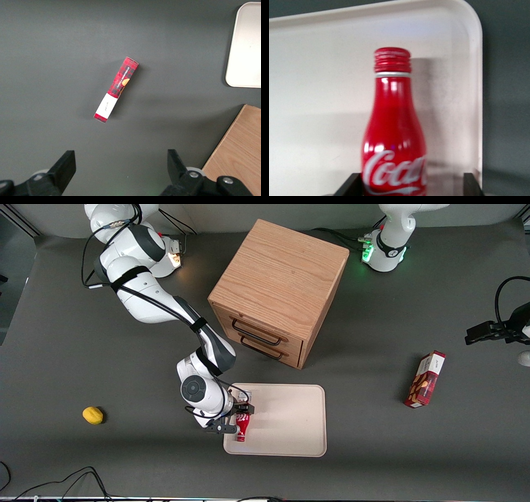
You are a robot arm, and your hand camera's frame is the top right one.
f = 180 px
fingertip-to-bottle seen at [393, 157] distance (m):
0.034
fingertip-to-tray seen at [315, 71] distance (m):
0.156
